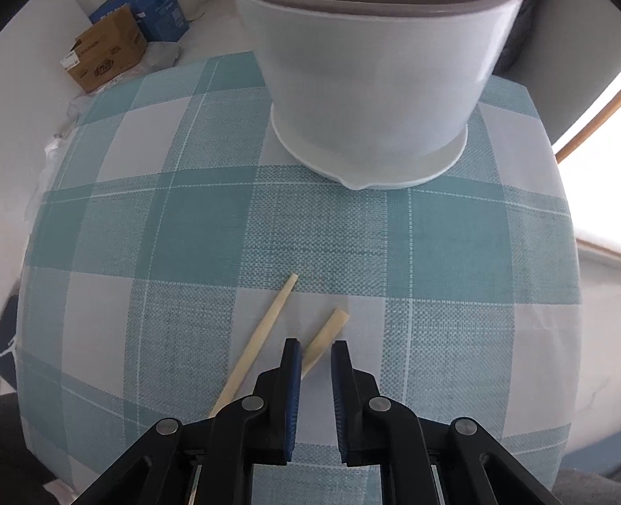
Report the depth value at the surface at (x=151, y=317). (Unit: mm)

131

Is the surface at (x=397, y=97) more remote from the camera than the surface at (x=345, y=147)? (Y/N)

N

Which one's further back, the surface at (x=83, y=227) or the surface at (x=272, y=379)?

surface at (x=83, y=227)

How far into the scene is the surface at (x=268, y=213), counting from the camera (mm)?

141

Determine whether the surface at (x=249, y=306) is located at a distance greater than 280 millimeters from the camera. (Y/N)

N

